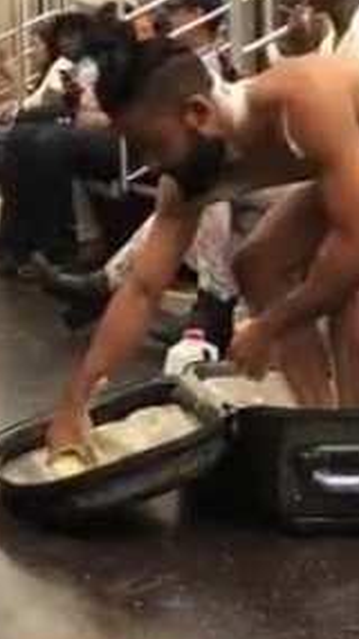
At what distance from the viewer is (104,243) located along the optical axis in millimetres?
6835

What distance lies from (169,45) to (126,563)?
106 centimetres

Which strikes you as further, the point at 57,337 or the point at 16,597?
the point at 57,337

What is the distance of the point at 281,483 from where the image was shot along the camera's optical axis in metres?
2.75

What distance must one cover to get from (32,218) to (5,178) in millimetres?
275

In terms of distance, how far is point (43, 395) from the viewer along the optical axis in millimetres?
4054

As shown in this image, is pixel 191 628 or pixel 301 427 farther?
pixel 301 427

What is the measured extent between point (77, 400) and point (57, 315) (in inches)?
108

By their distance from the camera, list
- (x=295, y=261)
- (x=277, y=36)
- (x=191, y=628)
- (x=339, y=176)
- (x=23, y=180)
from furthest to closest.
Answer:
(x=23, y=180) > (x=277, y=36) > (x=295, y=261) > (x=339, y=176) > (x=191, y=628)

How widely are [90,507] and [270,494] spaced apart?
1.18 feet

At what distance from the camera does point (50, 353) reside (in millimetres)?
4733

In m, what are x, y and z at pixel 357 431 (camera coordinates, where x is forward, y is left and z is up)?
(2.73, -0.35, -0.22)

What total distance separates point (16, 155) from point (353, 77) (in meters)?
3.99

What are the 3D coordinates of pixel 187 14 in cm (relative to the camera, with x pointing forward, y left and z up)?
(575, -3, 127)

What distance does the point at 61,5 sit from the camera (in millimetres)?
9685

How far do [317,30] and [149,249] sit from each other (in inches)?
70.5

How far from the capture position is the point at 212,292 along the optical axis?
14.9 ft

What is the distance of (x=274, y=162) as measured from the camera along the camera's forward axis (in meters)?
2.95

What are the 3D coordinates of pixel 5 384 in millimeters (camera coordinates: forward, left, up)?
(4217, 521, -195)

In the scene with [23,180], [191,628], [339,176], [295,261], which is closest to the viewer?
[191,628]

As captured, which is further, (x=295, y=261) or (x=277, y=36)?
(x=277, y=36)

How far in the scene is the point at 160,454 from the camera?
2.70 meters

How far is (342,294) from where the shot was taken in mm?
2801
